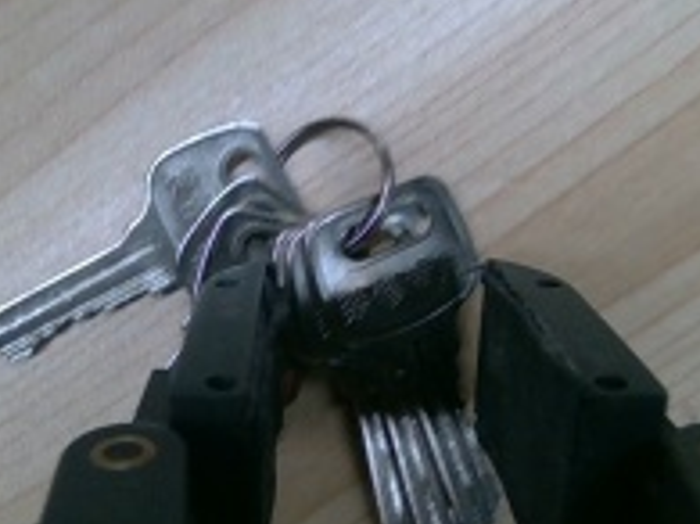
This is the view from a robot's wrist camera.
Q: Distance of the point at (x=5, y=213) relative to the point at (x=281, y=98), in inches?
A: 1.7 in
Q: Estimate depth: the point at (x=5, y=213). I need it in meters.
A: 0.112 m
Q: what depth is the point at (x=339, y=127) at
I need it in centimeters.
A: 11.3 cm
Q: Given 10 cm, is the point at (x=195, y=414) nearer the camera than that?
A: Yes
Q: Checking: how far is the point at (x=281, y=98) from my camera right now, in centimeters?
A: 11.3 cm
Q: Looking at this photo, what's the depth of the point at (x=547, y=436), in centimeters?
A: 7.7 cm
